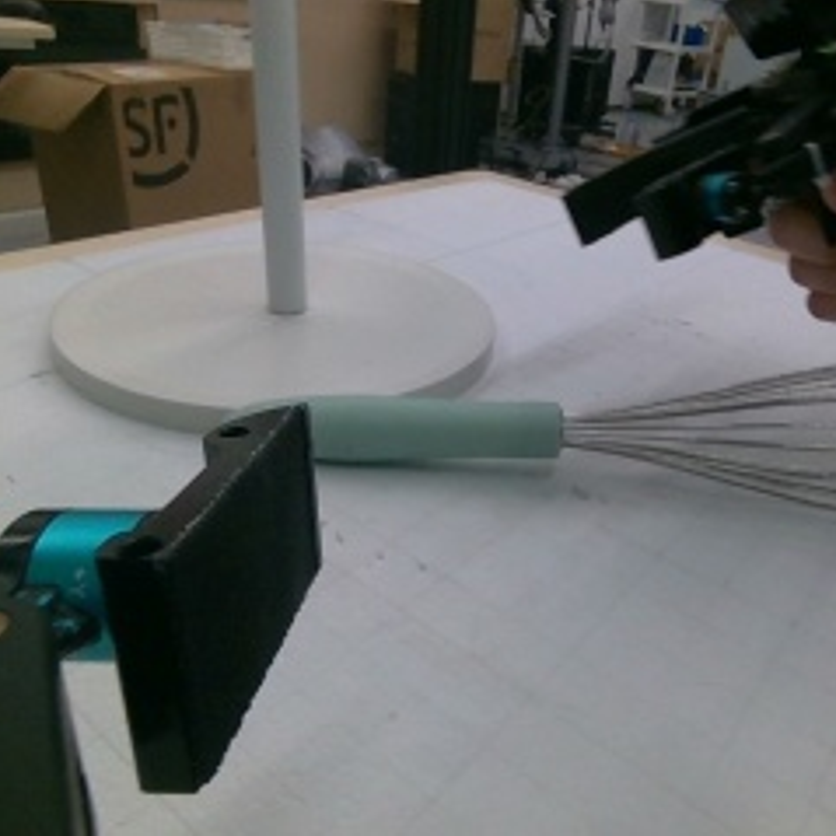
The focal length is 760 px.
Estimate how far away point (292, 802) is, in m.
0.172
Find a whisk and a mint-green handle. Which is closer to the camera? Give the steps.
Whisk: pixel (767, 435), depth: about 34.7 cm
Mint-green handle: pixel (372, 428), depth: about 28.1 cm
Comparison: 28.1 < 34.7
Closer to the camera: mint-green handle
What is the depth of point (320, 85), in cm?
307.0
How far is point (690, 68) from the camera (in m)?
4.482
